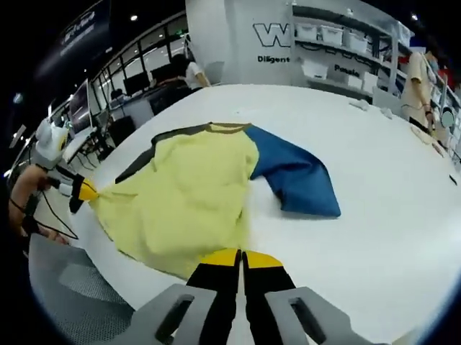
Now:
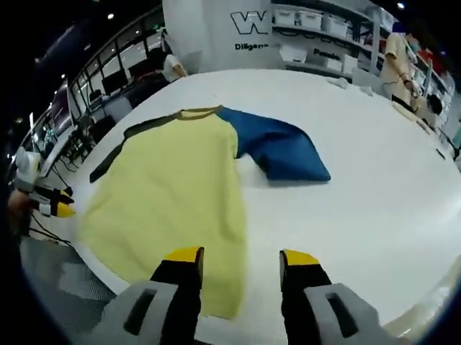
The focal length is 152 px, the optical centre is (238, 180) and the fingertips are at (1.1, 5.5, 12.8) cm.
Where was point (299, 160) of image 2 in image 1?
[314, 193]
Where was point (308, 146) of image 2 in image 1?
[325, 180]
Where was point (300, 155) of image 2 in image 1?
[315, 188]
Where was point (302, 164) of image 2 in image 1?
[316, 197]
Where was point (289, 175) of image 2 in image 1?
[303, 208]
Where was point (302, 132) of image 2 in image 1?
[320, 163]
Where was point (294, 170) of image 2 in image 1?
[308, 202]
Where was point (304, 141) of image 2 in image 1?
[321, 173]
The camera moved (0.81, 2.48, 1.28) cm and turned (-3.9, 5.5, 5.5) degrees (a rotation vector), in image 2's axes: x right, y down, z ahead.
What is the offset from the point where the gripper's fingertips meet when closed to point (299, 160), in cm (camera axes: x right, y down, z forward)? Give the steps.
In image 1: (314, 193)
Lens distortion: too large to triangulate
Depth ≈ 21.8 cm
Right of the camera ≈ 9.2 cm
Down from the camera ≈ -3.0 cm
From the fingertips = (right, down, depth) − fingertips = (9.2, -3.0, 21.8) − (1.1, 5.5, 12.8) = (8.1, -8.5, 9.0) cm
Would the fingertips close on that exact spot? no
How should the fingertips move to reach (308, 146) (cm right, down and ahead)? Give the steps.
In image 1: (325, 180)
Lens distortion: too large to triangulate
Depth ≈ 24.2 cm
Right of the camera ≈ 12.2 cm
Down from the camera ≈ -5.8 cm
From the fingertips = (right, down, depth) − fingertips = (12.2, -5.8, 24.2) − (1.1, 5.5, 12.8) = (11.1, -11.3, 11.4) cm
Would the fingertips close on that exact spot? no
